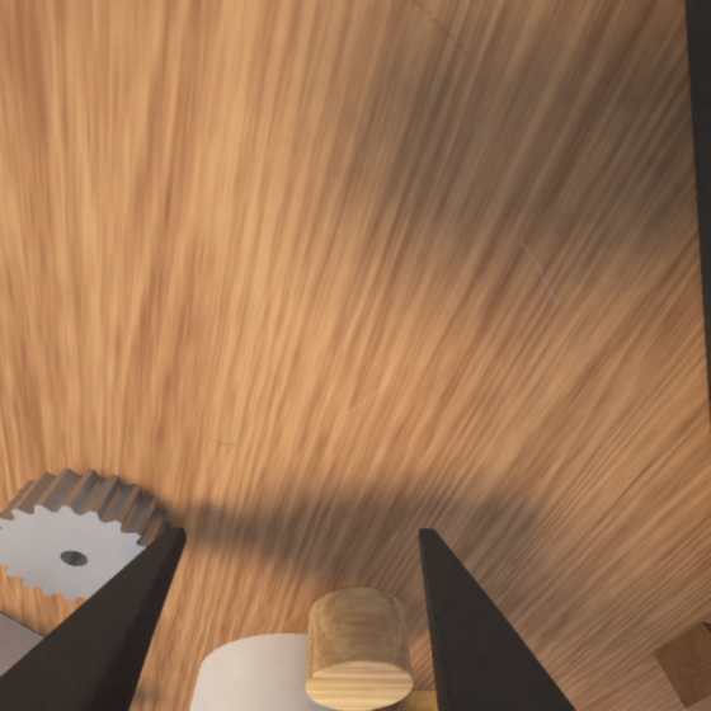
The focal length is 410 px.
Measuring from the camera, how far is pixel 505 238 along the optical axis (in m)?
0.081

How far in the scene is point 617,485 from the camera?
0.119 m

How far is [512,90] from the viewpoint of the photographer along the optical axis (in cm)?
6.8

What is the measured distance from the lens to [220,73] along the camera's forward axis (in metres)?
0.066

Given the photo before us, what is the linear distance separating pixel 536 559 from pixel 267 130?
14.5 centimetres

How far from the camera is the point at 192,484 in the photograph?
0.113 m

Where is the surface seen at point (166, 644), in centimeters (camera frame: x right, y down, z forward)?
(-7.1, 10.9, 15.6)

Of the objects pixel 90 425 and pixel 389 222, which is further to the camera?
pixel 90 425

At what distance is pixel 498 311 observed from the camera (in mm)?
89

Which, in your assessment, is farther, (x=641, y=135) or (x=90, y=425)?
(x=90, y=425)

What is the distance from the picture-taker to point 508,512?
0.123 m

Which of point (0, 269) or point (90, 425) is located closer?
point (0, 269)

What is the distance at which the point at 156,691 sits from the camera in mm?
175

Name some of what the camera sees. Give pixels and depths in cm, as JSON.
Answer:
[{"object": "cylinder", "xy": [358, 650], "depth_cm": 12.4}, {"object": "gear", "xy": [79, 524], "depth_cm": 10.2}]

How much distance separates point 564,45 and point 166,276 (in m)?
0.080

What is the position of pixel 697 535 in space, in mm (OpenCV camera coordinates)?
(110, 58, 133)

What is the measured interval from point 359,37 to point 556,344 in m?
0.072

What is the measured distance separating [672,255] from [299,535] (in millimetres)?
118
